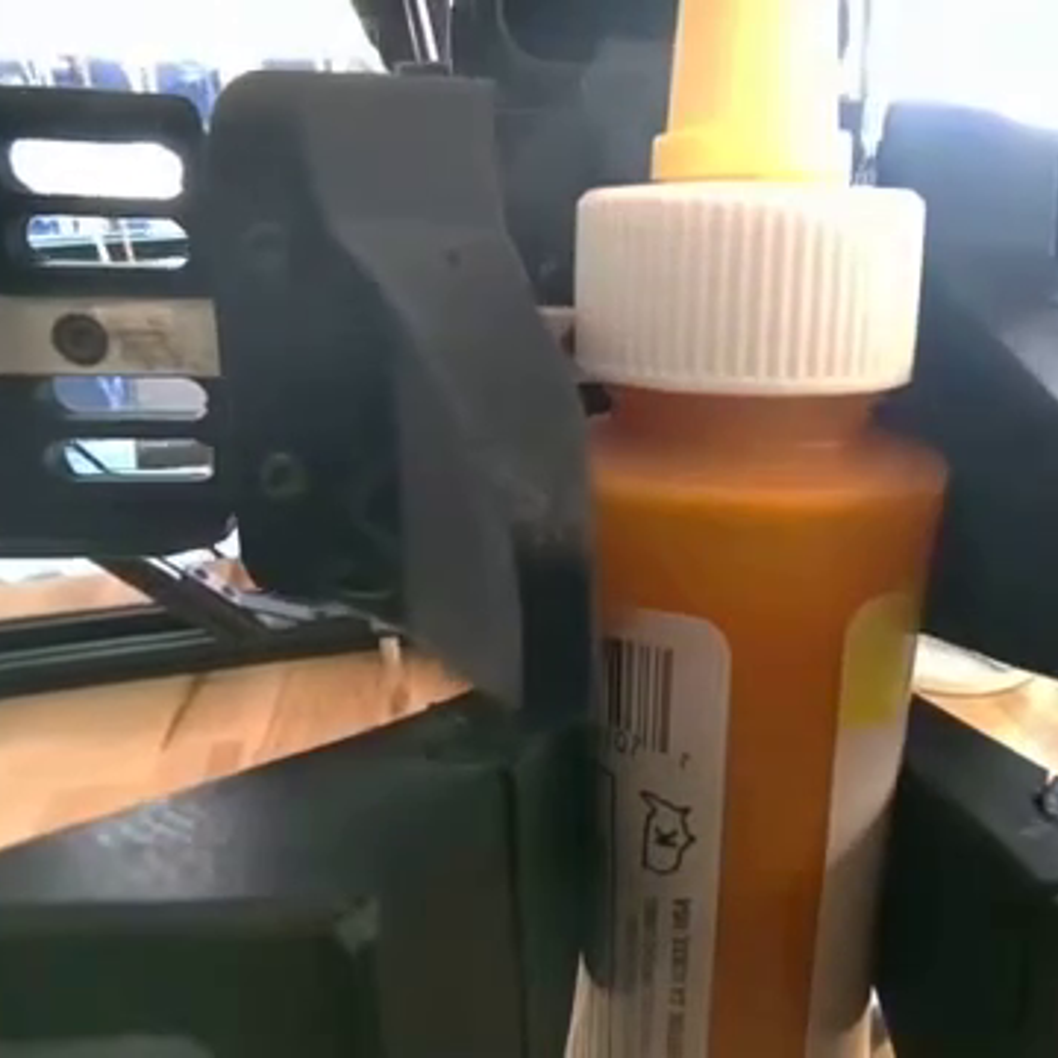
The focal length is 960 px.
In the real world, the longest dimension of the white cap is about 2.6 centimetres.
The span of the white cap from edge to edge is 1.4 centimetres.
